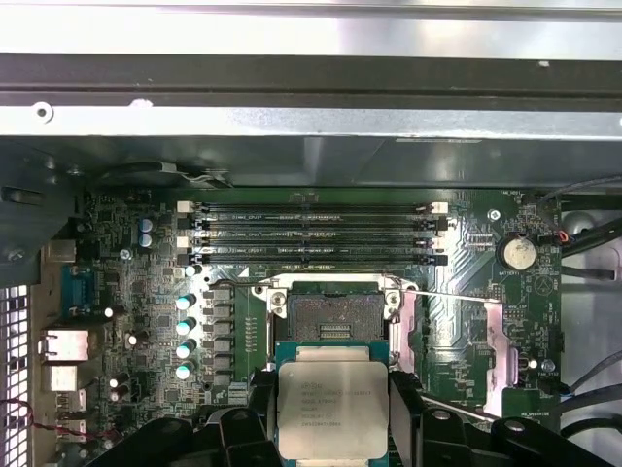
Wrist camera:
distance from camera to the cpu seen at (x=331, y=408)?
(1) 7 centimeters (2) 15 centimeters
2

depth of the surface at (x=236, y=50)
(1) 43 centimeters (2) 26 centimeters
2

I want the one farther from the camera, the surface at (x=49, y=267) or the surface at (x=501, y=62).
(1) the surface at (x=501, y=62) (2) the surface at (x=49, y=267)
2

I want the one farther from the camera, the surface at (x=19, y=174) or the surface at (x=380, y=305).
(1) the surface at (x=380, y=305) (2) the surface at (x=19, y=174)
1

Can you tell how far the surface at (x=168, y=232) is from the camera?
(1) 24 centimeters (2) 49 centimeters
1

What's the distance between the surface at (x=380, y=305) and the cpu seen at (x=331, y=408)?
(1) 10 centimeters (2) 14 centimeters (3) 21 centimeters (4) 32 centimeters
1

